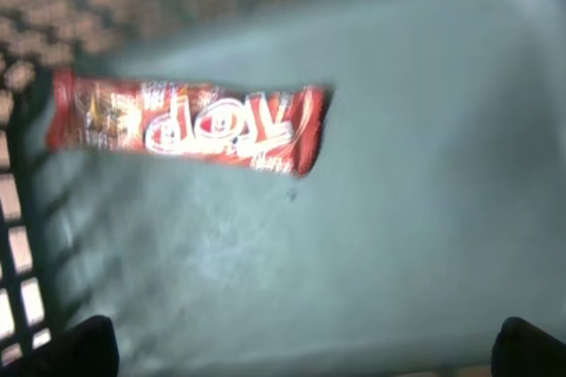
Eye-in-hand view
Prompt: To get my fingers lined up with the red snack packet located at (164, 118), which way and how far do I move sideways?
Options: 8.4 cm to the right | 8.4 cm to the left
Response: 8.4 cm to the left

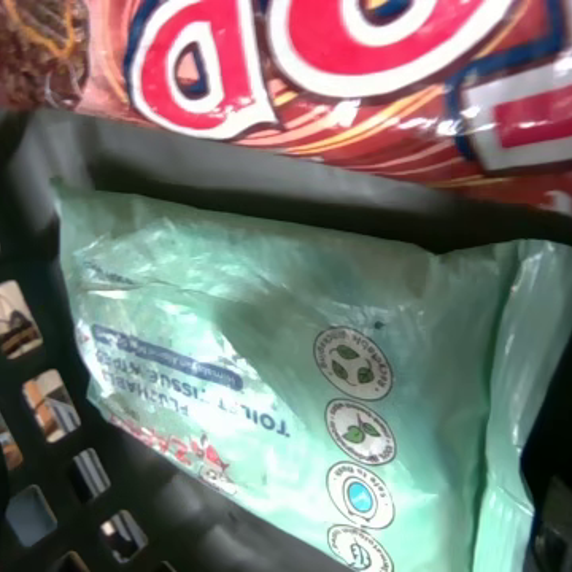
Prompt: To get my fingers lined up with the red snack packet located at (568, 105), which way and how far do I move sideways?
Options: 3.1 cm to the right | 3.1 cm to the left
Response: 3.1 cm to the right

